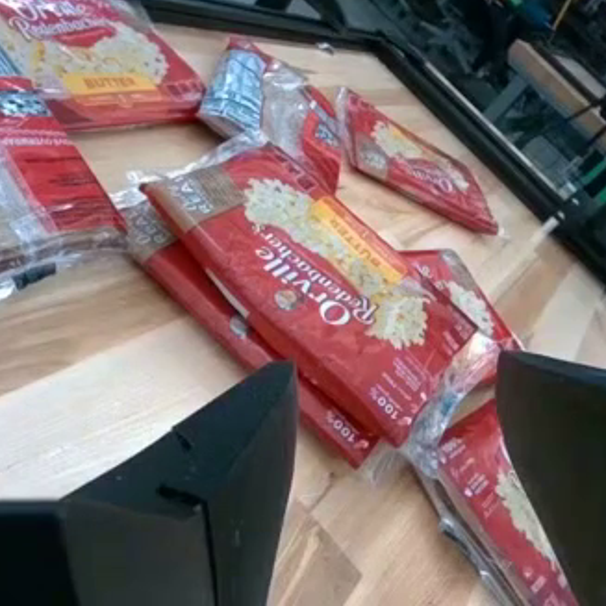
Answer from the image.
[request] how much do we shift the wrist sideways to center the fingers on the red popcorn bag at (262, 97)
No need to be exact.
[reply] 6 cm left.
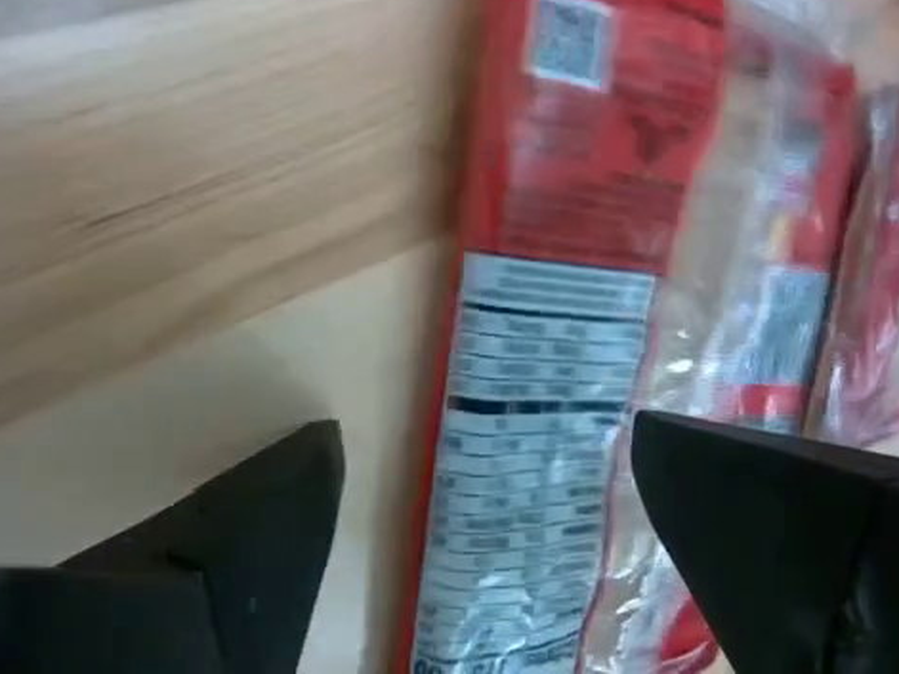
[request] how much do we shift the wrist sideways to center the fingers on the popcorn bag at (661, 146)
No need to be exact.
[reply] 3 cm right.
